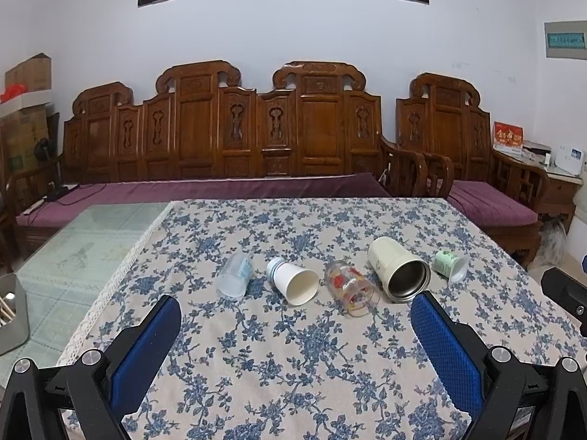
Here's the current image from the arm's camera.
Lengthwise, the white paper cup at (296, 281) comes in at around 9.7 cm.
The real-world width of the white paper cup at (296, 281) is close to 5.8 cm.
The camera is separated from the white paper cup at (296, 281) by 48.1 cm.
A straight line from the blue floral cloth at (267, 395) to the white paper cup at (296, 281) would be 20.4 cm long.
